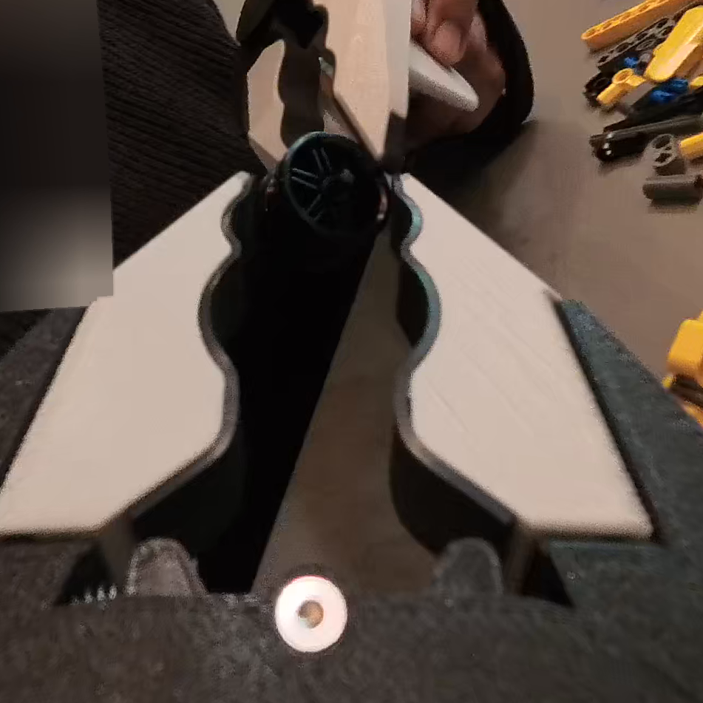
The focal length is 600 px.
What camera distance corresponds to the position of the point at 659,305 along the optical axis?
0.174 m

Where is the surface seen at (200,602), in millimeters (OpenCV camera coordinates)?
(-14, 21, 58)

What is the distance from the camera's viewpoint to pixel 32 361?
0.272 ft

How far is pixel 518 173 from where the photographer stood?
0.253 metres

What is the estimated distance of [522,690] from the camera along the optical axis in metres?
0.054

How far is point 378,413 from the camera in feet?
0.766

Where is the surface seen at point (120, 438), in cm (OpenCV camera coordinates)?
(-2.8, 1.0, 7.5)

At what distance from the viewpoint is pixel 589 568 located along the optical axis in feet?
0.217

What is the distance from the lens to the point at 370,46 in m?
0.150

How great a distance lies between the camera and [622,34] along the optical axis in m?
0.250

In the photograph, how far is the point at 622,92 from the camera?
22.5cm
